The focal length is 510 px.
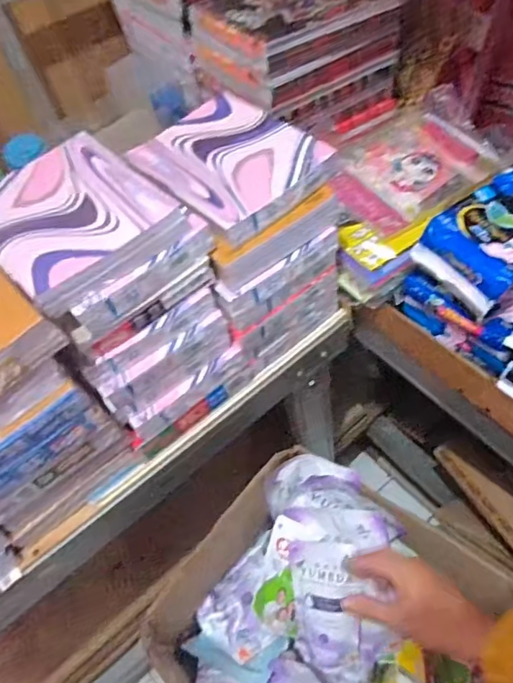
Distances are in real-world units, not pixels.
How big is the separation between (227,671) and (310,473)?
259 mm

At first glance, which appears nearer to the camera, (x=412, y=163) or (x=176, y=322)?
(x=176, y=322)

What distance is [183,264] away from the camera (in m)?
0.551

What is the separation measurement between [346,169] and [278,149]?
0.611ft

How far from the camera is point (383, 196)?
2.395ft

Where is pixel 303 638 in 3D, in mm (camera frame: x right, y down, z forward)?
(58, 372, 611)

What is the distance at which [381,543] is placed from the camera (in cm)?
56.7

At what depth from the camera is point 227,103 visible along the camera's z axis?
2.254ft

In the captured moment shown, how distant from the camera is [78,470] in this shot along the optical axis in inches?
22.84

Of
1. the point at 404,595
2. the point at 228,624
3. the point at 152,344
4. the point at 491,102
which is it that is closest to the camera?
the point at 404,595

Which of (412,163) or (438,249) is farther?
(412,163)

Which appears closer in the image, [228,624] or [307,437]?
[228,624]

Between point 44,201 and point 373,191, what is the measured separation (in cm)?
42.3

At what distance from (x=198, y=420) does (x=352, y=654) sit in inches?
13.47

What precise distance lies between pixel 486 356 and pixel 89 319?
1.516ft

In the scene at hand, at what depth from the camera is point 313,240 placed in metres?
0.615

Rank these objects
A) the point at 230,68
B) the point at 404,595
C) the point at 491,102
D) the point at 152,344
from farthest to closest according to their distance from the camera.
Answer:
the point at 491,102 → the point at 230,68 → the point at 152,344 → the point at 404,595

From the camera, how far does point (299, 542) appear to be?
2.002 feet

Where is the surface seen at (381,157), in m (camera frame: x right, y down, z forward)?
(0.188, -0.271, 0.777)

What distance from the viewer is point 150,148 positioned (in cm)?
66.5

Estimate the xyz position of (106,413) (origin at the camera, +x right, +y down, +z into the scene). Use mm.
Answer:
(-161, 80, 568)

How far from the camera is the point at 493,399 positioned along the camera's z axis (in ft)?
2.050

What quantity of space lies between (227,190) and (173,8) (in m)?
0.410
